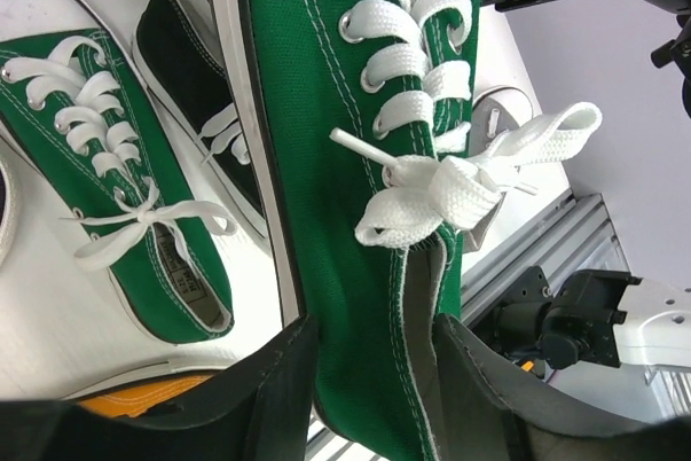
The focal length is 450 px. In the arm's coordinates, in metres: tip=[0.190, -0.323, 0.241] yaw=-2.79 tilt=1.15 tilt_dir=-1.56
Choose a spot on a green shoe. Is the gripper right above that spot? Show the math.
Green shoe: pixel (364, 70)
Where the gripper would land: (375, 326)
Offset right in the picture ≈ -0.022 m
Offset up in the picture ≈ 0.072 m
Picture right, in the arm's axes = (cos(yaw), sin(yaw)) = (cos(-2.79), sin(-2.79)) = (-0.939, -0.344)
Picture up, in the arm's axes = (-sin(yaw), cos(yaw)) = (0.344, -0.939)
Move = offset right × picture right + offset up × picture up = -0.022 × (-0.939, -0.344) + 0.072 × (0.344, -0.939) = (0.045, -0.060) m
New position = tip + move = (0.190, -0.323) + (0.045, -0.060) = (0.235, -0.383) m
Length of the move = √(0.045² + (-0.060)²) = 0.075 m
Lined up (within 0.02 m)? 0.075 ≥ 0.02, so no
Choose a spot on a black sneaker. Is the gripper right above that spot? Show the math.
Black sneaker: pixel (177, 55)
Where the gripper would land: (375, 326)
Offset right in the picture ≈ -0.039 m
Offset up in the picture ≈ 0.185 m
Picture right, in the arm's axes = (cos(yaw), sin(yaw)) = (cos(-2.79), sin(-2.79)) = (-0.939, -0.344)
Picture up, in the arm's axes = (-sin(yaw), cos(yaw)) = (0.344, -0.939)
Move = offset right × picture right + offset up × picture up = -0.039 × (-0.939, -0.344) + 0.185 × (0.344, -0.939) = (0.100, -0.160) m
New position = tip + move = (0.190, -0.323) + (0.100, -0.160) = (0.290, -0.483) m
Length of the move = √(0.100² + (-0.160)²) = 0.189 m
Lined up (within 0.02 m)? 0.189 ≥ 0.02, so no
